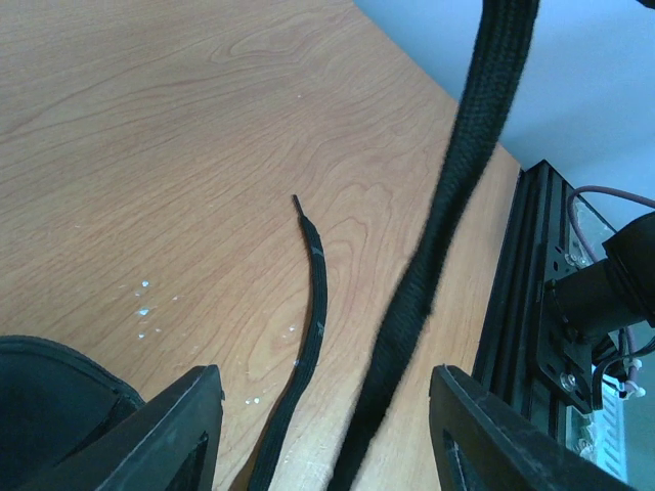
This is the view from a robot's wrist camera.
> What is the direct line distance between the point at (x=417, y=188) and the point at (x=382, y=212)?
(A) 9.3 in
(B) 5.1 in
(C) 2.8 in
C
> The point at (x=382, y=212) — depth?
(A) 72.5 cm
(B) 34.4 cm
B
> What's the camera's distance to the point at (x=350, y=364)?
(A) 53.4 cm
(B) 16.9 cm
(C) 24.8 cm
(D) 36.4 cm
C
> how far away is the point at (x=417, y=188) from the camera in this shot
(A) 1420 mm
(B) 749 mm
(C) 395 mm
C
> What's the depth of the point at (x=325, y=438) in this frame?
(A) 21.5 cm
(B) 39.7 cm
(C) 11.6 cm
A
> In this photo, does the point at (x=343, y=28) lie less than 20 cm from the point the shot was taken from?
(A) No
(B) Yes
A
